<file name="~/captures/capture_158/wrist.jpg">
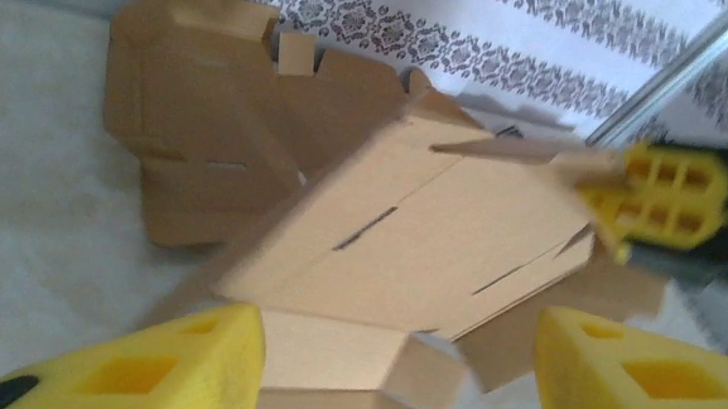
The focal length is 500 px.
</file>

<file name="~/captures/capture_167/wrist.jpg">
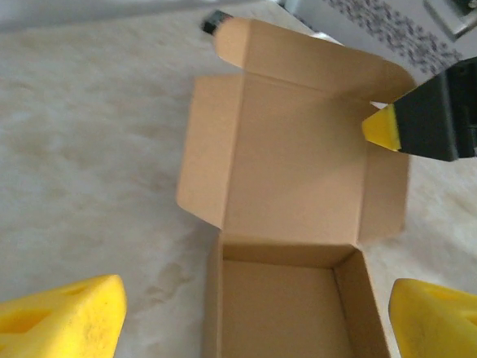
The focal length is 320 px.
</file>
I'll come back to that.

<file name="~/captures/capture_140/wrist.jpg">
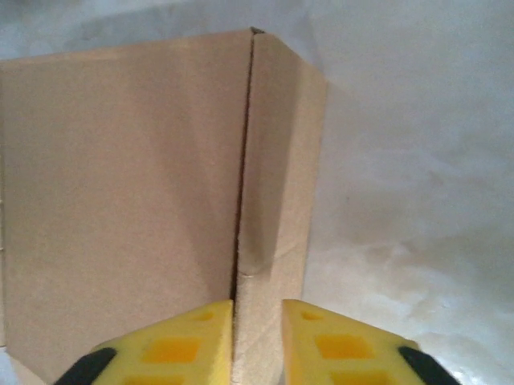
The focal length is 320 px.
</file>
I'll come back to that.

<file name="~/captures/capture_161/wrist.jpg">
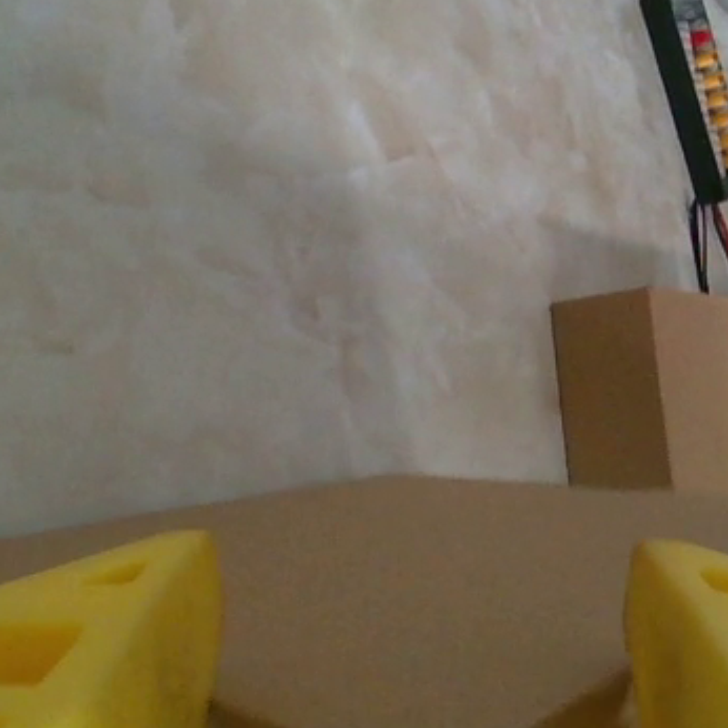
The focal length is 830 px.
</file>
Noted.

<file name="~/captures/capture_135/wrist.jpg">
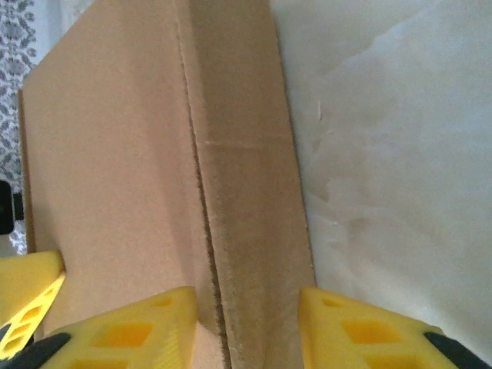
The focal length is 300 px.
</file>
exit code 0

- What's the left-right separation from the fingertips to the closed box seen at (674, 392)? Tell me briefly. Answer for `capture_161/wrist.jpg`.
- Roughly 10.8 cm right.
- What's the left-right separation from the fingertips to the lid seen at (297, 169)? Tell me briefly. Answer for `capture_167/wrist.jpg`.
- Roughly 3.9 cm right.
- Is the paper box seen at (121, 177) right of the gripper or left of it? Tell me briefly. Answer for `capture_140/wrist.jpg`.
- Looks like left.
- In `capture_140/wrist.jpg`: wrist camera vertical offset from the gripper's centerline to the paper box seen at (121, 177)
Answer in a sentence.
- I'd say 2.9 cm up.
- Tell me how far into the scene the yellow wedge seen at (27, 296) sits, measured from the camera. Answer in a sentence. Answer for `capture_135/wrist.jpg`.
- It's about 14.8 cm away.
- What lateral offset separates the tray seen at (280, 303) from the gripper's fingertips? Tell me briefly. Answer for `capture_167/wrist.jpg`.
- Just about 2.3 cm right.
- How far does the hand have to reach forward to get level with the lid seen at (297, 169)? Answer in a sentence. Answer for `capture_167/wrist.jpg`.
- I'd say 22.0 cm.
